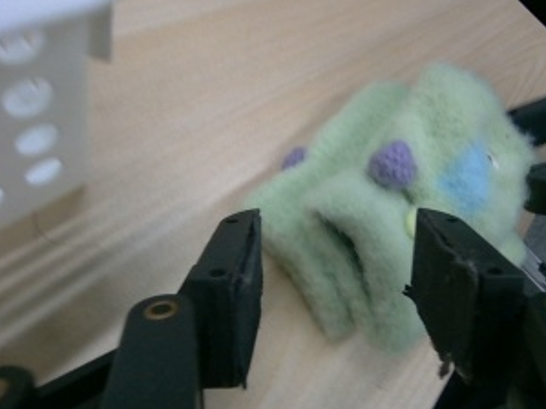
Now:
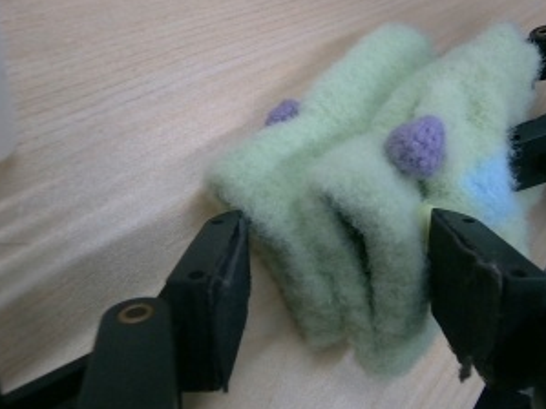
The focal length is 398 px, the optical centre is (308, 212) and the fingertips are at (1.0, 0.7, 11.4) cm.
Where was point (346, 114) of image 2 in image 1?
[340, 155]
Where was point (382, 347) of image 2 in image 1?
[380, 327]
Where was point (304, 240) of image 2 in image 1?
[309, 250]
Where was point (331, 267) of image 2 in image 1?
[332, 268]
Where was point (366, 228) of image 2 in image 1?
[348, 232]
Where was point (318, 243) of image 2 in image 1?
[319, 251]
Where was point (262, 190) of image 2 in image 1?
[277, 218]
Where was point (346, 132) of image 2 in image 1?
[340, 168]
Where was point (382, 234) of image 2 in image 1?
[360, 234]
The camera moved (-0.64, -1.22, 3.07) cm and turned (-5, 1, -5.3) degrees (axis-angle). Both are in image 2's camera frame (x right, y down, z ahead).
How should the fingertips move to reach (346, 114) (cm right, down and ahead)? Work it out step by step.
Match in image 1: (340, 155)
Lens distortion: small
Corrected for the turn = (340, 155) rotated by (5, -1, 5.3) degrees = (340, 122)
Disparity in y = 122 − 114 = 8 px, too small to triangulate
Estimated depth ≈ 12.4 cm
Right of the camera = (x − centre x) × depth / focal length = (346 − 308) × 12.4 / 398 = 1.2 cm
Down from the camera = (y − centre y) × depth / focal length = (114 − 212) × 12.4 / 398 = -3.1 cm
Offset = (right, down, depth) − fingertips = (1.2, -3.1, 12.4) − (1.0, 0.7, 11.4) = (0.2, -3.8, 1.0) cm
Between the fingers? no
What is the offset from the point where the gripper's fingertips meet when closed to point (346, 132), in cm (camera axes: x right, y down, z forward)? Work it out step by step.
Match in image 1: (340, 168)
Lens distortion: small
Corrected for the turn = (340, 168) rotated by (5, -1, 5.3) degrees = (339, 135)
Disparity in x = 339 − 346 = -7 px, too small to triangulate
Estimated depth ≈ 12.1 cm
Right of the camera = (x − centre x) × depth / focal length = (346 − 308) × 12.1 / 398 = 1.2 cm
Down from the camera = (y − centre y) × depth / focal length = (132 − 212) × 12.1 / 398 = -2.4 cm
Offset = (right, down, depth) − fingertips = (1.2, -2.4, 12.1) − (1.0, 0.7, 11.4) = (0.2, -3.1, 0.7) cm
Between the fingers? no
